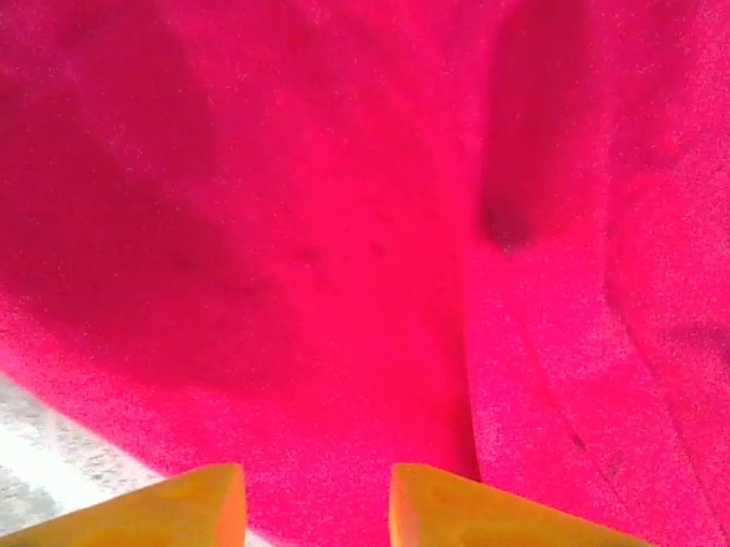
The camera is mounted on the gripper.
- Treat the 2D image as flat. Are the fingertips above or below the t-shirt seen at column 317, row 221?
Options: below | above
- below
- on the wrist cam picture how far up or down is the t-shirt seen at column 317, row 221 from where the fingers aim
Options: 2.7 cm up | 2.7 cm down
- 2.7 cm up
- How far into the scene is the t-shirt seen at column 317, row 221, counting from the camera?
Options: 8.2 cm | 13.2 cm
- 13.2 cm
